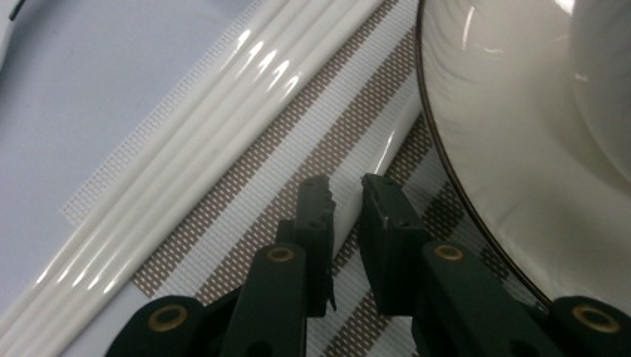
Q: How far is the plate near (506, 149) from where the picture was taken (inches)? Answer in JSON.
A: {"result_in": 4.6}
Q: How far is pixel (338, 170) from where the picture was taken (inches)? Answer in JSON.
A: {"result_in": 4.6}
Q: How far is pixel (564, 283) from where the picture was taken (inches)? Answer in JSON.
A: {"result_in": 3.7}
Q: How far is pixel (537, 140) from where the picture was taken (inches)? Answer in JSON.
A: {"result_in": 4.6}
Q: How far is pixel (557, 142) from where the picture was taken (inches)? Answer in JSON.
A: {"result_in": 4.6}
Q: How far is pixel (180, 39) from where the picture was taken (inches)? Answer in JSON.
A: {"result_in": 5.2}
